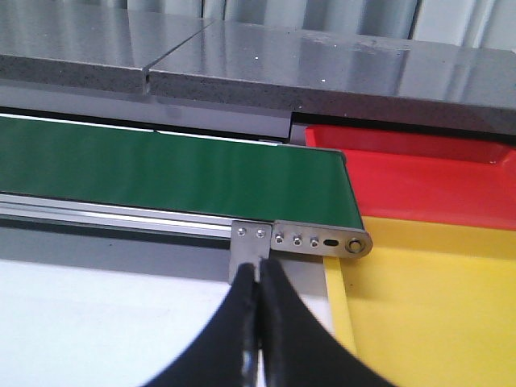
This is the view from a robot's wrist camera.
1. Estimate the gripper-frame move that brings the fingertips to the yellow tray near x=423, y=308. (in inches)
5.5 inches right, then 5.9 inches down, then 7.4 inches forward
